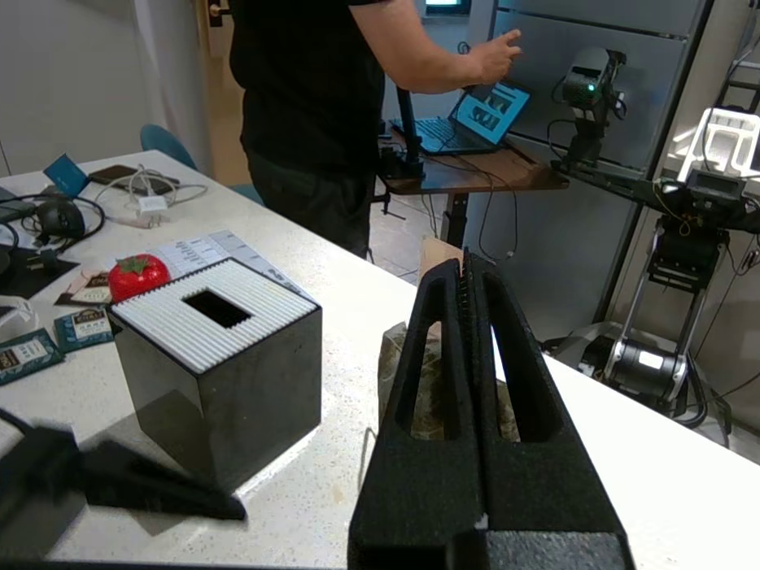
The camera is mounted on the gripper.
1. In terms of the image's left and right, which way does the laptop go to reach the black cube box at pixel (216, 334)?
left
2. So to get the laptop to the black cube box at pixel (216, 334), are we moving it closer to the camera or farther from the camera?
closer
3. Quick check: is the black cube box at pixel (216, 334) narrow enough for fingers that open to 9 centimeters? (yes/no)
no
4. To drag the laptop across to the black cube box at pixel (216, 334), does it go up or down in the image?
down
